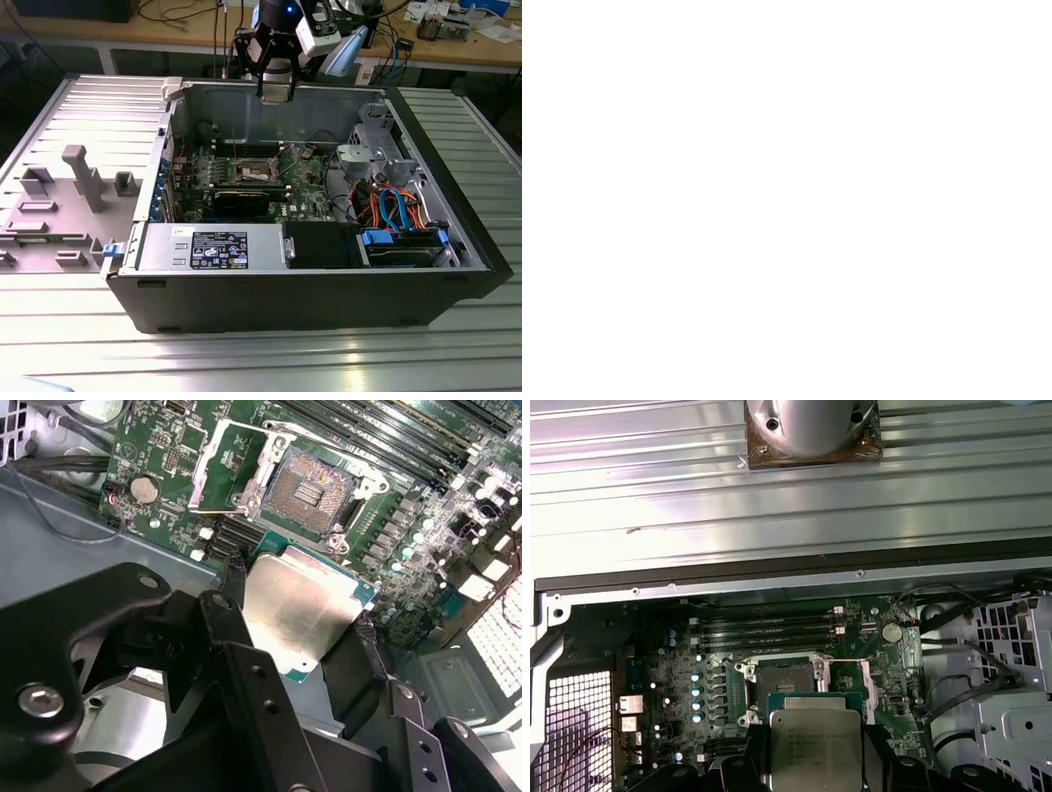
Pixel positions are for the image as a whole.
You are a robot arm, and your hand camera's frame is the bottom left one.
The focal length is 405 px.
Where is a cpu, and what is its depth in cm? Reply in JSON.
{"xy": [296, 604], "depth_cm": 14.6}
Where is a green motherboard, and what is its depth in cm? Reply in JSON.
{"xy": [159, 440], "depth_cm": 28.6}
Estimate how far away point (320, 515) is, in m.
0.311
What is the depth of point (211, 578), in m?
0.335
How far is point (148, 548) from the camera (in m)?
0.326
